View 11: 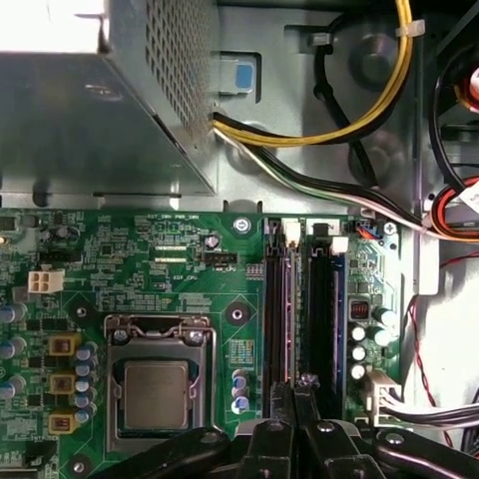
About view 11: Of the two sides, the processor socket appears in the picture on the left.
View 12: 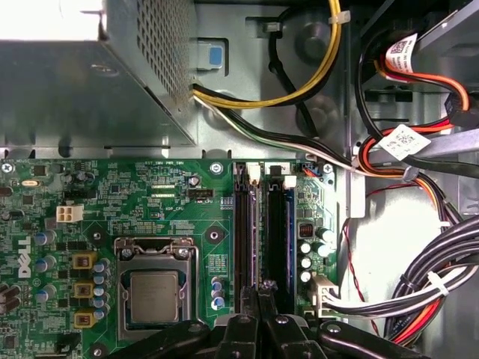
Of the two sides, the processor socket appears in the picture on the left.
